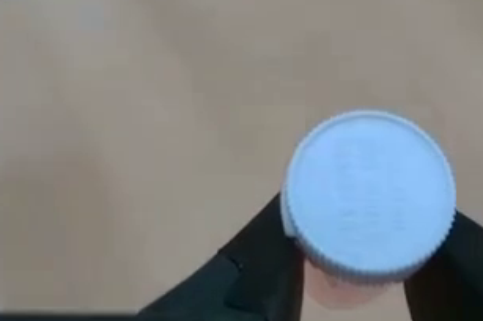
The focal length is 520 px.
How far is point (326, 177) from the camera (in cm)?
7.6
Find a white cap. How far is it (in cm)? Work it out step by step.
Pixel: (370, 184)
Endpoints: (307, 135), (429, 256)
Apparent size = sqrt((429 - 307)^2 + (256 - 135)^2) = 172 px
Physical size: about 2.5 cm
Depth = focal length * physical size / apparent size = 520 * 2.5 / 172 = 7.6 cm
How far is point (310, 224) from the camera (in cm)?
7.3
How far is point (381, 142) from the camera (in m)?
0.078
